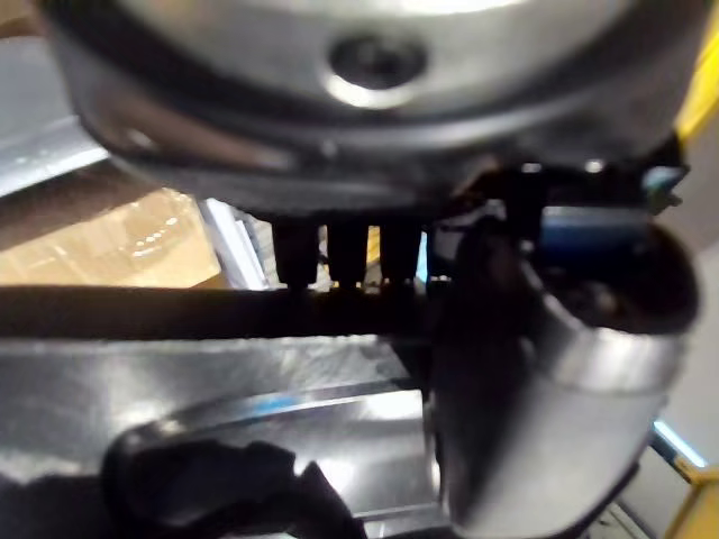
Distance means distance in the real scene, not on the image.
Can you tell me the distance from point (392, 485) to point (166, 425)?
5.6 cm

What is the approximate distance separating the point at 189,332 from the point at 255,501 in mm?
45

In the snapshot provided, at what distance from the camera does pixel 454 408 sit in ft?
0.227

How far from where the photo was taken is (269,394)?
3.05 inches

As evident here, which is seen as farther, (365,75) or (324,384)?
(324,384)

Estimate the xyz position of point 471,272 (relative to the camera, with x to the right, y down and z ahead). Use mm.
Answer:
(18, -3, 61)

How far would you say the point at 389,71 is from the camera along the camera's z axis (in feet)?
0.141

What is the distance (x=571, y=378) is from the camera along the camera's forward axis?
0.152 ft

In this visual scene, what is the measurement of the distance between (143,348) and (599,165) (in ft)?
0.295

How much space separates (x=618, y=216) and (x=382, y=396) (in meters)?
0.060

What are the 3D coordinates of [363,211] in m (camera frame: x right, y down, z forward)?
(-0.002, -0.014, 0.060)

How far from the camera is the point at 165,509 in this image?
84mm

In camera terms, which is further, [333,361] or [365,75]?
[333,361]

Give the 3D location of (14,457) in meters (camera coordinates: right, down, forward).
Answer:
(-0.077, 0.036, 0.069)

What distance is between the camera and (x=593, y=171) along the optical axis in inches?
1.99

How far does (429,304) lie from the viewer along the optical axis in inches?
3.52

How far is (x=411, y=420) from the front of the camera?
3.29 inches

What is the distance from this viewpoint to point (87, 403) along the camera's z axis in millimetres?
70

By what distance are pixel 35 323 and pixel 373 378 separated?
0.073 m

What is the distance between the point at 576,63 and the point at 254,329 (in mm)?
73
